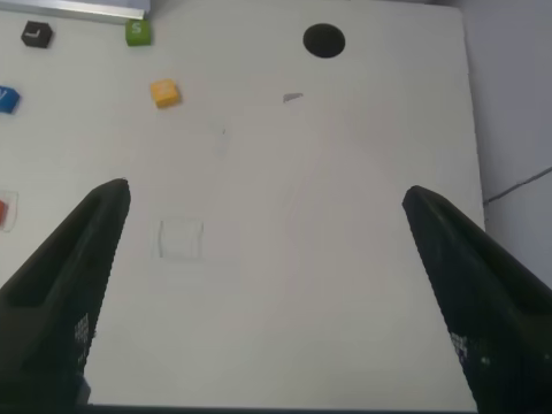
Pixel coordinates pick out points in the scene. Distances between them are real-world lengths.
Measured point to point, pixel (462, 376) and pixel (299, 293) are 19.3 cm apart.
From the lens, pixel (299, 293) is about 42.5 cm away.
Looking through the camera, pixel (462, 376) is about 41.7 cm away.
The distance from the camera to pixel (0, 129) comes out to 44.0 cm.
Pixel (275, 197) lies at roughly 45.5 cm from the camera.
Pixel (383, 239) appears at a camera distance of 45.4 cm.
